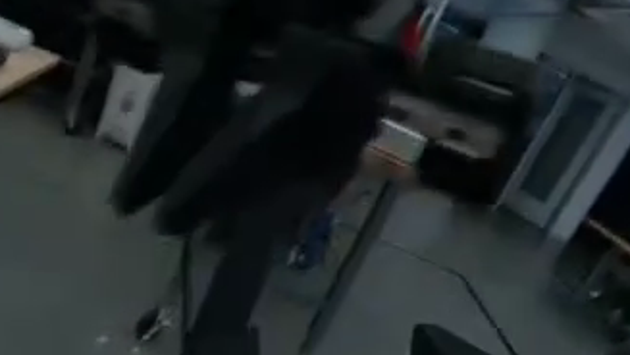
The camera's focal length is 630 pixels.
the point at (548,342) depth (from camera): 434.8cm
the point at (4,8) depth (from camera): 391.6cm
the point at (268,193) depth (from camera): 22.0cm
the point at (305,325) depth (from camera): 297.8cm
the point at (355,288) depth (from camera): 376.4cm
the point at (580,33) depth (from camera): 538.0cm
